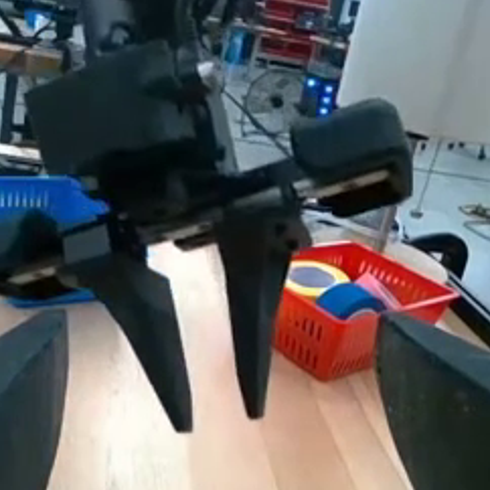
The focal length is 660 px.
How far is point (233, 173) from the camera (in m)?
0.26
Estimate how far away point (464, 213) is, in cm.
412.4
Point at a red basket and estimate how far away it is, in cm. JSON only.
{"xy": [324, 343], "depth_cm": 45.5}
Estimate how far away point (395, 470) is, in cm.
38.5
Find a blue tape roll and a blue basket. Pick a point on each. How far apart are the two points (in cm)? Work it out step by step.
Blue tape roll: at (347, 300), depth ~ 46.1 cm
Blue basket: at (5, 189), depth ~ 61.8 cm
Difference in the image plane ~ 29.2 cm
Depth difference = 61.8 - 46.1 = 15.7 cm
Distance = sqrt(difference in the image plane**2 + depth difference**2) = sqrt(29.2**2 + 15.7**2) = 33.2 cm
